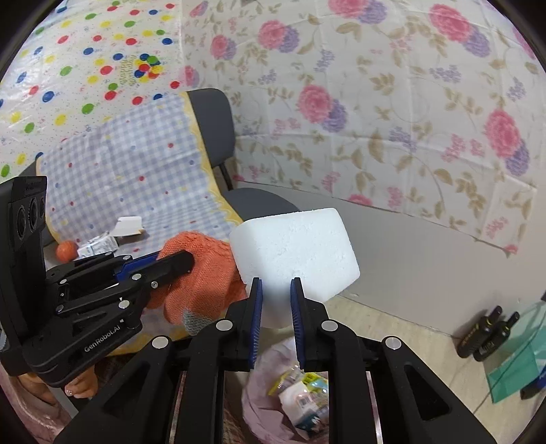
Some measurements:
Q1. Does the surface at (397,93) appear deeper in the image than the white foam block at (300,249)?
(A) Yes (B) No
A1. A

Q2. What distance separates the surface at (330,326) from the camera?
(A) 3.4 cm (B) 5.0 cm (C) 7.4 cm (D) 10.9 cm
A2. C

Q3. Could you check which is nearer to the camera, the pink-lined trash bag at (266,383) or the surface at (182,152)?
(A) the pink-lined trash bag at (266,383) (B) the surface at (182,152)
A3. A

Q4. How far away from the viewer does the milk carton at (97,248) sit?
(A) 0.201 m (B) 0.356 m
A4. B

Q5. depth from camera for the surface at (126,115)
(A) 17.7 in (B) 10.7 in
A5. A

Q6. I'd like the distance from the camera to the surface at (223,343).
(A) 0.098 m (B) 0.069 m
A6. B

